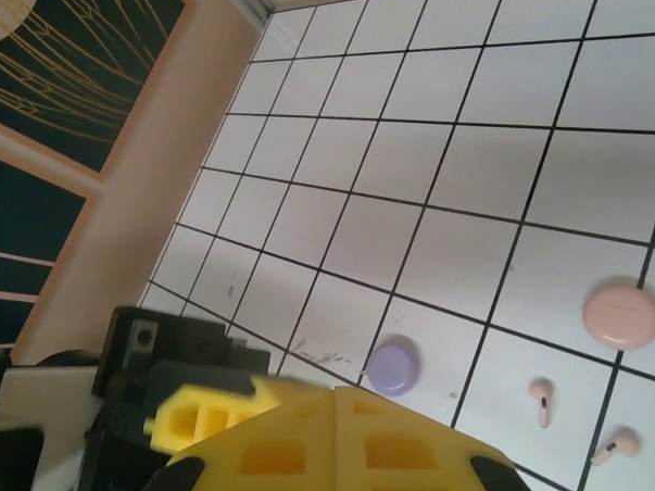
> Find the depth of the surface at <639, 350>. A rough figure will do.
It's about 319 millimetres away.
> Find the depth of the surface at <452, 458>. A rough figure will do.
It's about 62 millimetres away.
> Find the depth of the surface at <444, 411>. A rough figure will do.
It's about 377 millimetres away.
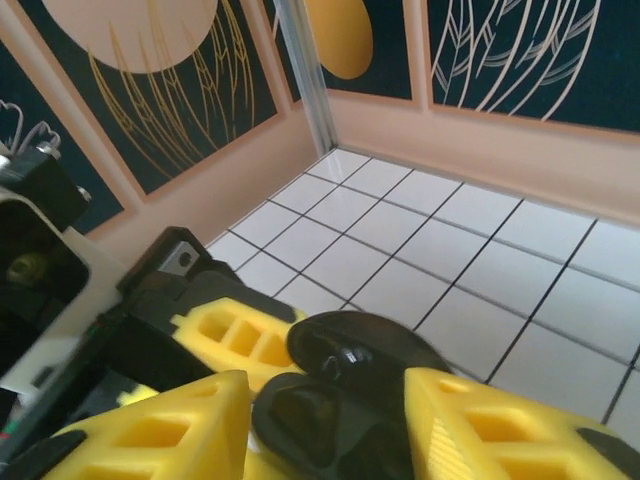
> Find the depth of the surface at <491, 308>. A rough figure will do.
It's about 479 millimetres away.
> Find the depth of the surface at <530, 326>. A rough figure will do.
It's about 449 millimetres away.
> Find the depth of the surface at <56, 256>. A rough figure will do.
It's about 112 millimetres away.
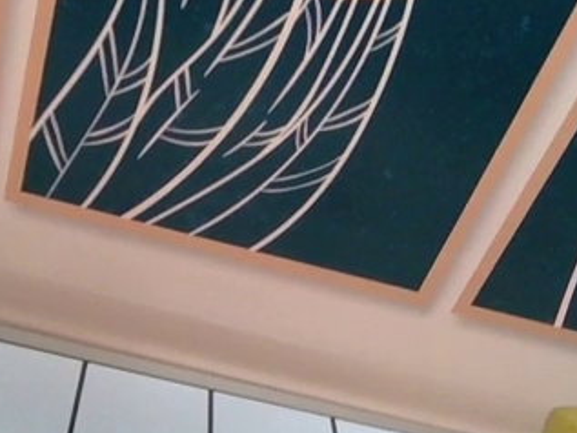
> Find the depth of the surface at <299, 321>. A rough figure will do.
It's about 582 millimetres away.
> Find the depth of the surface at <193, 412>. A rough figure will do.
It's about 542 millimetres away.
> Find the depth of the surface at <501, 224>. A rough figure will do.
It's about 545 millimetres away.
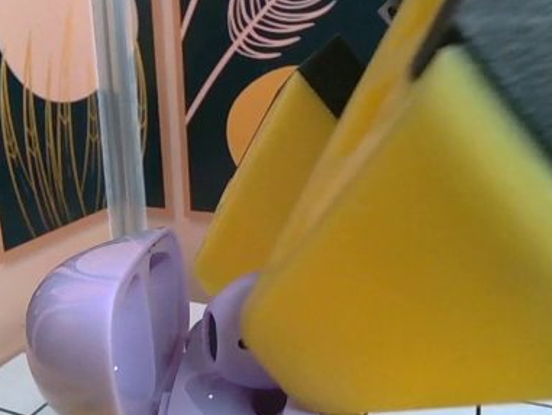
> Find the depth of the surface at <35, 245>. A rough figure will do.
It's about 707 millimetres away.
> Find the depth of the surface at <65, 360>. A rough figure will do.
It's about 61 millimetres away.
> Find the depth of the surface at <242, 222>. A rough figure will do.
It's about 148 millimetres away.
